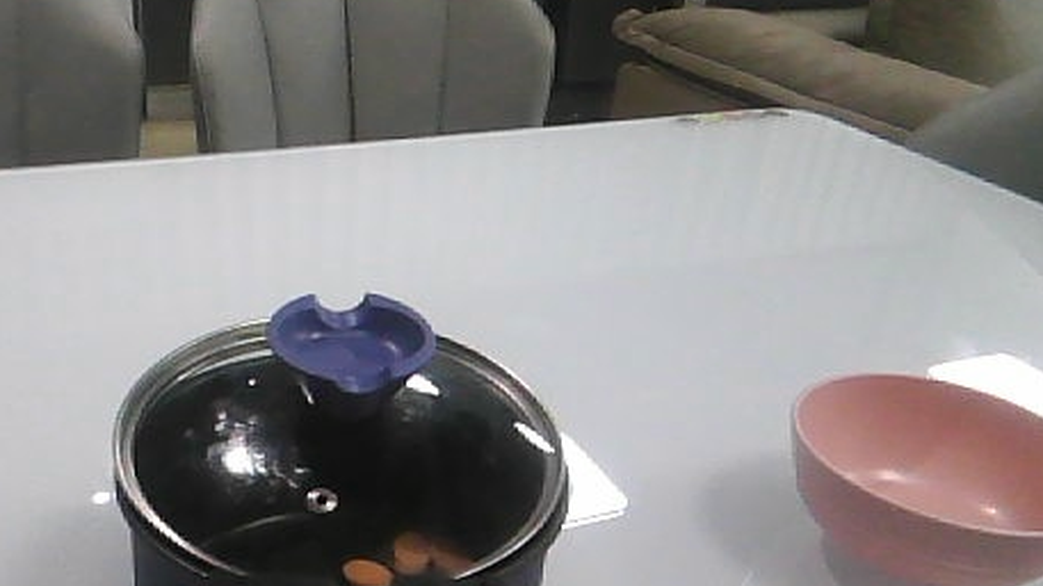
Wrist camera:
Question: Does the bowl or the lid sit farther from the camera?
Answer: The bowl is deeper.

Question: Distance of the bowl at 948,486 relative to the lid at 329,422? Roughly is fine.
Answer: 33 centimetres

Question: How long do you think the lid is? Roughly is fine.
Answer: I'd say 17 centimetres.

